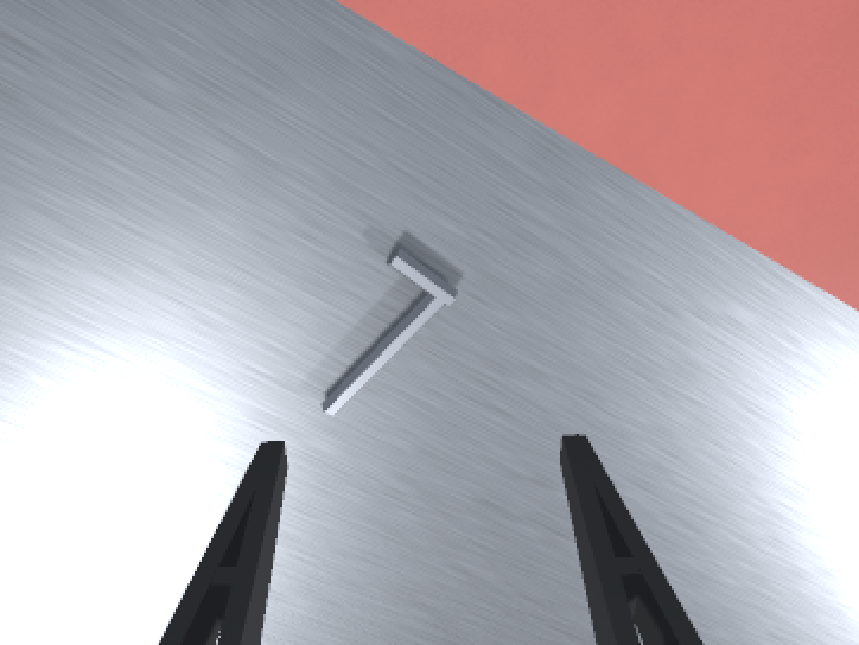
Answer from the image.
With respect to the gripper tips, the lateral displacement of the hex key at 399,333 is 6 millimeters to the left.
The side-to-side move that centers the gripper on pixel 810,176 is 113 millimeters to the right.
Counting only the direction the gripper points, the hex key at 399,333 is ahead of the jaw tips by 108 millimeters.
